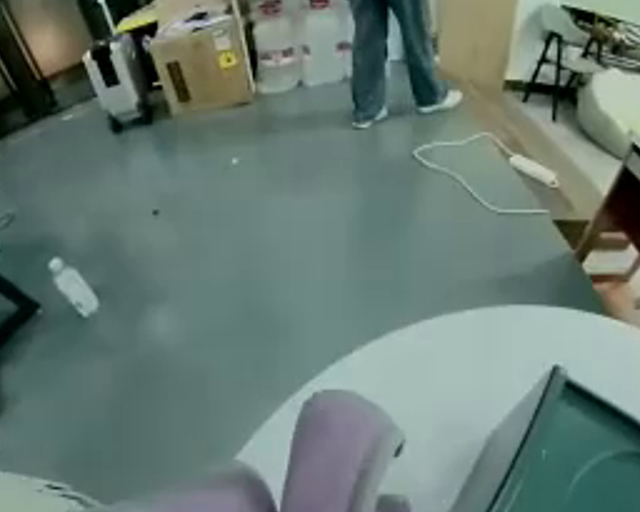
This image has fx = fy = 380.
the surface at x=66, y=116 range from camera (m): 2.8
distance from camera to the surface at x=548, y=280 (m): 1.2
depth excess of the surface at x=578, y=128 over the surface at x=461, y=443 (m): 2.5
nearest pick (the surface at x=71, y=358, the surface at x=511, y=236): surface at x=71, y=358
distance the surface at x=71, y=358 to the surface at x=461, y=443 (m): 1.3
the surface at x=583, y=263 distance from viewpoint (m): 1.4
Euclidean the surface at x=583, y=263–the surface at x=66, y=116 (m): 3.6
